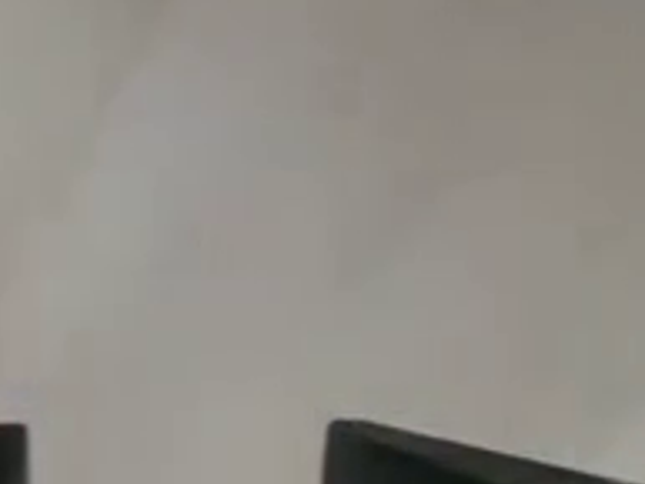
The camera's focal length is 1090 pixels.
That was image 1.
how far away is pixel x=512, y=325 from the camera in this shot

17.0 centimeters

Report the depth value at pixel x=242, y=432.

18.0 centimeters

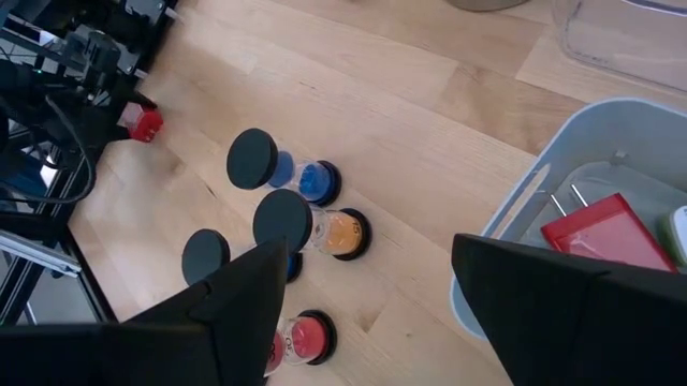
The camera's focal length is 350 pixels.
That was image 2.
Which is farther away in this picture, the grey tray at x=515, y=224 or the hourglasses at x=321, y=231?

the hourglasses

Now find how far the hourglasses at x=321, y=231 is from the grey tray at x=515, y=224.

12.8 centimeters

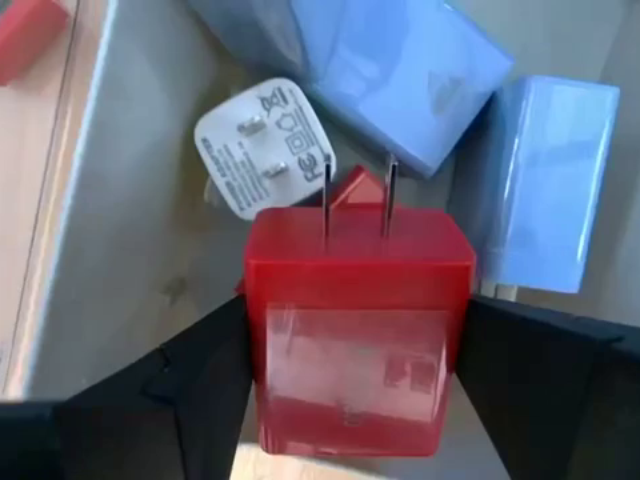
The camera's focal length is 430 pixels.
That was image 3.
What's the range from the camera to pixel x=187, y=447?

6.1 centimeters

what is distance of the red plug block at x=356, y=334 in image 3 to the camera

8.9 centimeters

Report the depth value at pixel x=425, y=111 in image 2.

30.0 centimeters

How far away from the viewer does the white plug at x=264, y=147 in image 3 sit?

11.2 centimeters

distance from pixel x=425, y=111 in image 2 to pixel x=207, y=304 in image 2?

27.1 centimeters

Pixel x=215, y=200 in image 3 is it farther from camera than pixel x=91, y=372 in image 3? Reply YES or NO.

YES

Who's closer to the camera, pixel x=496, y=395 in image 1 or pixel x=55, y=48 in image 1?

pixel x=55, y=48 in image 1

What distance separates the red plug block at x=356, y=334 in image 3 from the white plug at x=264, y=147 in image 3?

5.4 centimeters

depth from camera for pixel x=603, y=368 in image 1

17.3 centimeters

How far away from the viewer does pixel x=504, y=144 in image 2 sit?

26.2 centimeters

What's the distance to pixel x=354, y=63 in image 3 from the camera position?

11.8 centimeters

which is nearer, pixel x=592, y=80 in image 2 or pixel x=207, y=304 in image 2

pixel x=207, y=304 in image 2

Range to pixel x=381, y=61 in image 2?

33.3 centimeters

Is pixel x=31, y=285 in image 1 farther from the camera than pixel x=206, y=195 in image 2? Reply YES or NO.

NO

